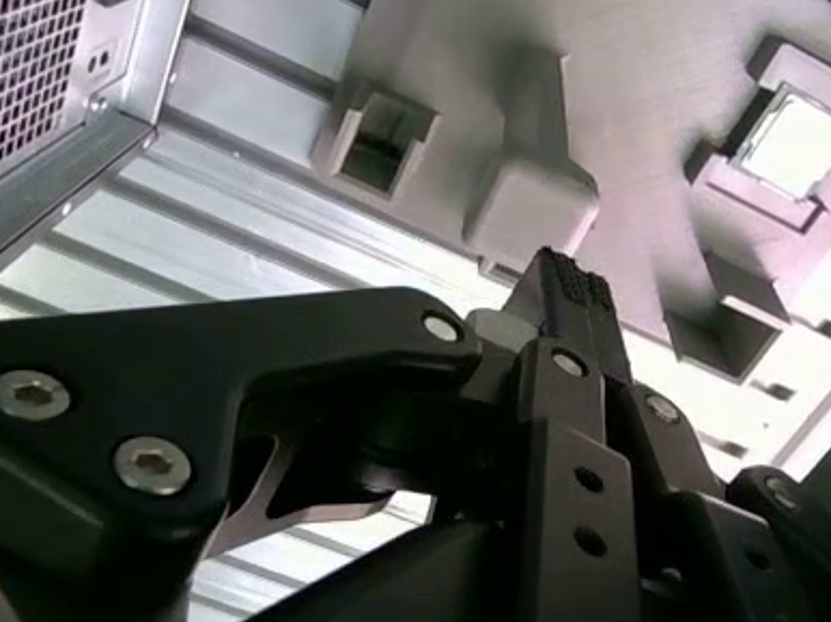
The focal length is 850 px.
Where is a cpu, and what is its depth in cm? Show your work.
Location: (799, 143)
Endpoints: (769, 181), (819, 106)
Apparent span = √((819 - 769)² + (181 - 106)²) = 90 px
Physical span ≈ 3.3 cm
Depth = focal length · physical span / apparent span = 850 · 3.3 / 90 = 31.2 cm
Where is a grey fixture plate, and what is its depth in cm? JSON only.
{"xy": [672, 1], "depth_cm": 32.0}
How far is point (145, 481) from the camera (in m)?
0.072
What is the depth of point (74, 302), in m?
0.408
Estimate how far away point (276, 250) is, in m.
0.388
